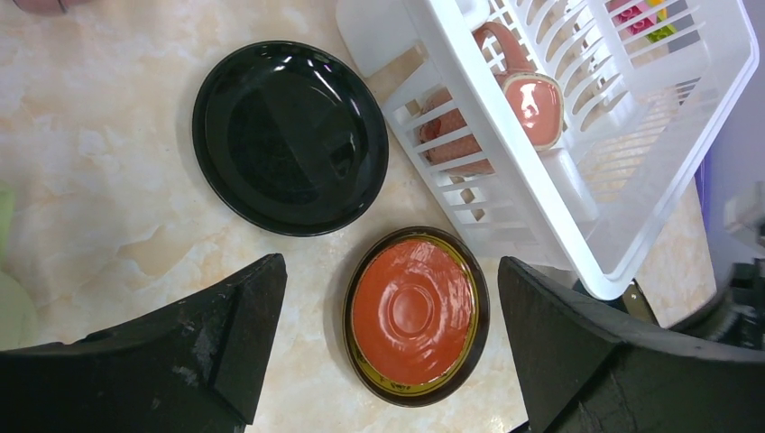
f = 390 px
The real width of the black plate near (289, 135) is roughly 15.0 cm.
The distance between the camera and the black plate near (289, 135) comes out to 29.9 cm.
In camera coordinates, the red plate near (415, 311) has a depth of 33.1 cm.
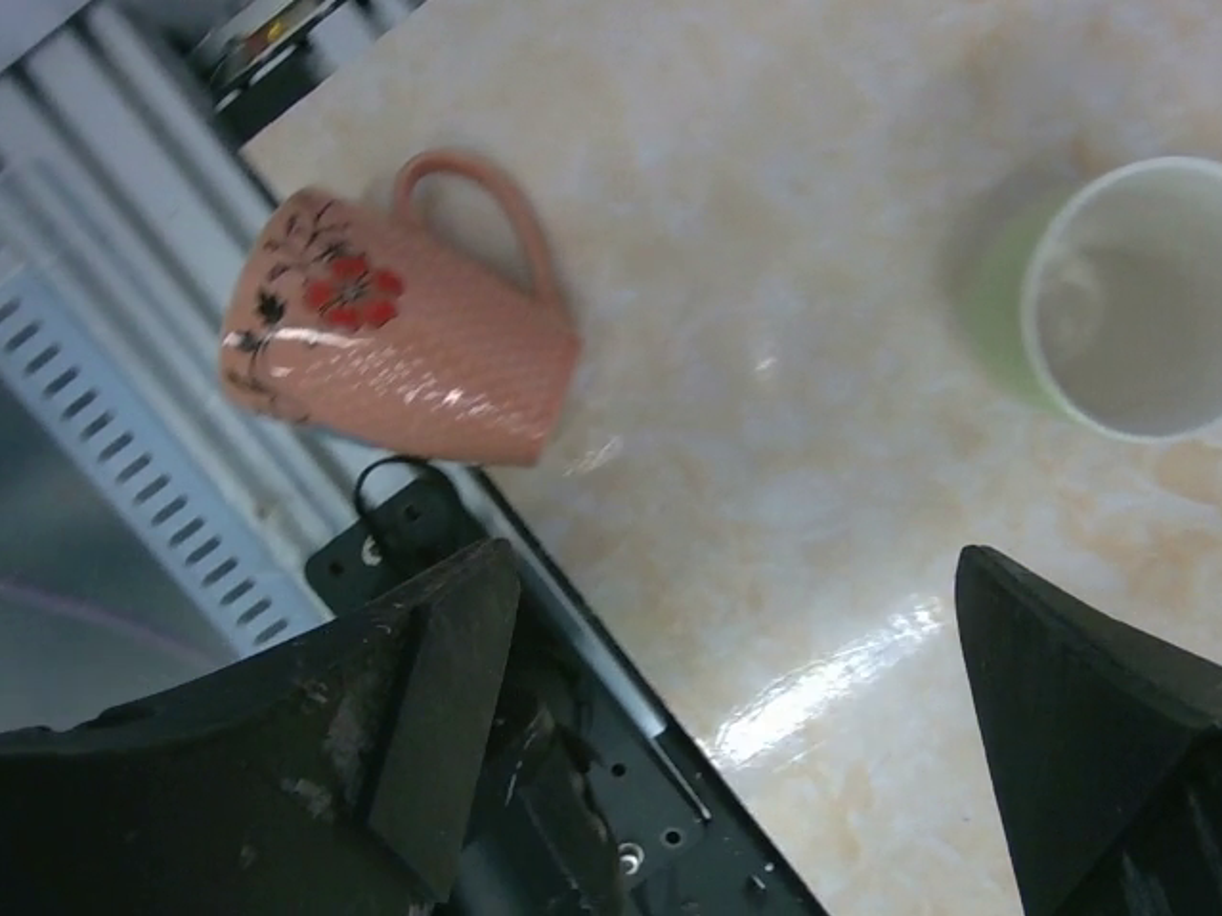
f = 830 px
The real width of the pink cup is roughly 10.4 cm.
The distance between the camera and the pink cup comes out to 25.8 cm.
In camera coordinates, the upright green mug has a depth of 31.0 cm.
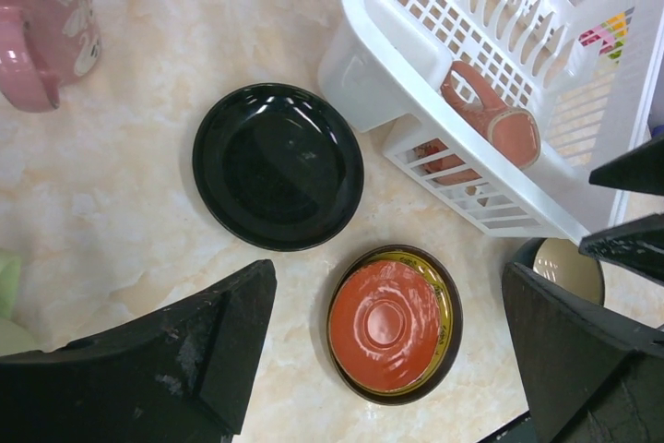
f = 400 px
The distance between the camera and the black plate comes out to 35.5 cm.
